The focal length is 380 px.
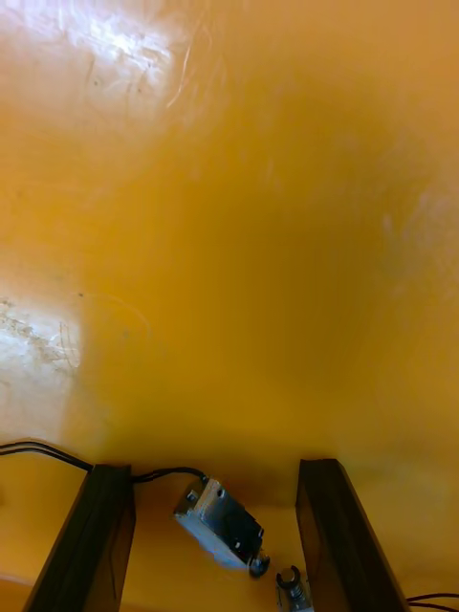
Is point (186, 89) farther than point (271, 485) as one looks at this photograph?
No

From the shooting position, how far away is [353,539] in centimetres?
7.6

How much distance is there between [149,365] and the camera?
8.6cm

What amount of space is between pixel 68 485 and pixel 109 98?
9.4 centimetres

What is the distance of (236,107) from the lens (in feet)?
0.217

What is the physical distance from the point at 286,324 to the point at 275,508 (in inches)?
2.21

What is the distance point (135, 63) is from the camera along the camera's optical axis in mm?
63

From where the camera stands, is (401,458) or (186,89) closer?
(186,89)

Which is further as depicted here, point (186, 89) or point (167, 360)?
point (167, 360)

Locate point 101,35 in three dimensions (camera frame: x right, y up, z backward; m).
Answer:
(-0.020, 0.044, -0.062)

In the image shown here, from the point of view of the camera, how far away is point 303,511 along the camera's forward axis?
93 mm

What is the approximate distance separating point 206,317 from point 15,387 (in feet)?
0.160

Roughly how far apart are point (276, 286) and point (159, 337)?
0.028m

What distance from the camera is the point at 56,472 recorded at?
0.321 feet

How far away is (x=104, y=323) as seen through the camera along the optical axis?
82mm

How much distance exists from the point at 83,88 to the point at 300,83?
38 millimetres

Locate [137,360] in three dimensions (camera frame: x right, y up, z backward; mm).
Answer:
(-19, -15, -85)

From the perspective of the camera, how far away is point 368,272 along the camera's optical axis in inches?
3.05

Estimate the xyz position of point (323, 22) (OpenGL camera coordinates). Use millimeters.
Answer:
(17, 45, -61)

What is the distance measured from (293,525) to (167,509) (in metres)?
0.036

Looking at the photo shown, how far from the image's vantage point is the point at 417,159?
2.72 inches
